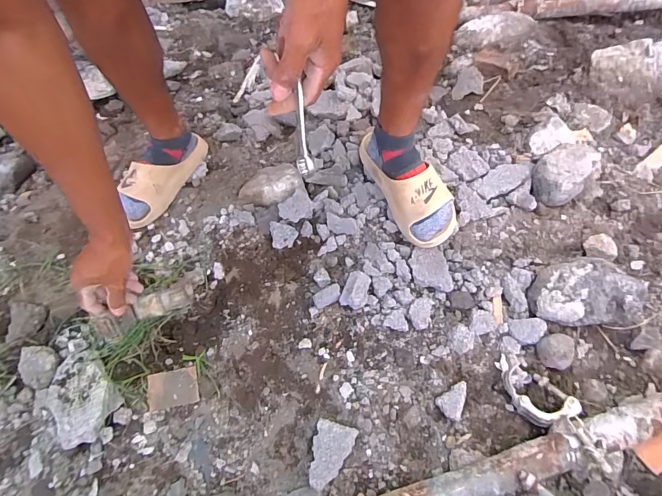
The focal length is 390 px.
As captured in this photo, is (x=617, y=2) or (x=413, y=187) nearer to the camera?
(x=413, y=187)

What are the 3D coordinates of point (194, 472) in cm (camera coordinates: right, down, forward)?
(-20.3, 33.5, 57.9)

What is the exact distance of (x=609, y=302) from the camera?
62.8 cm

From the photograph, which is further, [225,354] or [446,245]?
[446,245]

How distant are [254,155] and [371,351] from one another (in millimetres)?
521

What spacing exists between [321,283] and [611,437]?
0.477 meters

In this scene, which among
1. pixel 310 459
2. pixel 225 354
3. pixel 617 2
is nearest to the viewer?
pixel 310 459

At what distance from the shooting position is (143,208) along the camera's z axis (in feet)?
2.562

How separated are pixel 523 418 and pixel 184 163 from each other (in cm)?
80.6

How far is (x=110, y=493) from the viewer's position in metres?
0.558

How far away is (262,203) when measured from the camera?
31.24 inches

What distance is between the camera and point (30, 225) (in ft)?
2.568

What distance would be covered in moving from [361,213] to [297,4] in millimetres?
453

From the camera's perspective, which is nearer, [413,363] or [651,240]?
[413,363]

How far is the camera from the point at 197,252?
0.747 meters

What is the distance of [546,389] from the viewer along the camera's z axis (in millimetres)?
614

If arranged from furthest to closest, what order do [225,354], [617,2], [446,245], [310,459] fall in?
[617,2], [446,245], [225,354], [310,459]

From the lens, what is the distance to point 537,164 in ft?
2.526

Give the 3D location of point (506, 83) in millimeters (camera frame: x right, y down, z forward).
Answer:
(419, -391, 925)

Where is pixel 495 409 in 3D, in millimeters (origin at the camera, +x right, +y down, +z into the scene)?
(258, 253, 608)

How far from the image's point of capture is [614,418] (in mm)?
552

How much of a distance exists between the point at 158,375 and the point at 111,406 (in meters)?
0.075

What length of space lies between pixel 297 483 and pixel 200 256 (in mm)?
422
